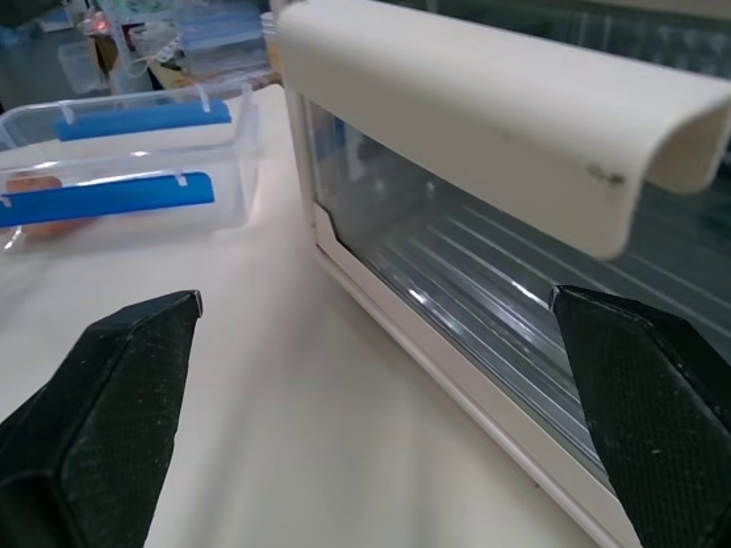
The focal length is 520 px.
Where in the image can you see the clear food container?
[115,175]

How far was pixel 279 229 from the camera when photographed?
36.6cm

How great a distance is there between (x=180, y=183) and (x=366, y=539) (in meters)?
0.24

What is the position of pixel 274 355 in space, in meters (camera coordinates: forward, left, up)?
(0.267, 0.047, -0.042)

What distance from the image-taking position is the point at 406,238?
11.01 inches

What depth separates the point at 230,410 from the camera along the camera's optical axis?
0.793ft

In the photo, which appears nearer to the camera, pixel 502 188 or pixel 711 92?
pixel 711 92

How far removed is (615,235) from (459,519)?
0.15 meters

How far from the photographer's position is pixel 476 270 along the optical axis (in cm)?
25.7

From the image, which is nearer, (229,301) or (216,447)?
(216,447)

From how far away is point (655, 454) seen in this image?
70 mm

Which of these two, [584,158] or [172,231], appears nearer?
[584,158]

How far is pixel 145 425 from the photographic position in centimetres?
7.5

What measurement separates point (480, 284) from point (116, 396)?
202 mm

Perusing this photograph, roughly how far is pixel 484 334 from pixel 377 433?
2.51 inches

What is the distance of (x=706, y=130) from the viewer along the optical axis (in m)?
0.08

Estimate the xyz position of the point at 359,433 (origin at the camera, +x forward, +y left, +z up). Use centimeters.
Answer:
(23.0, 0.3, -7.0)

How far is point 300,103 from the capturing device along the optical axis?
235 mm
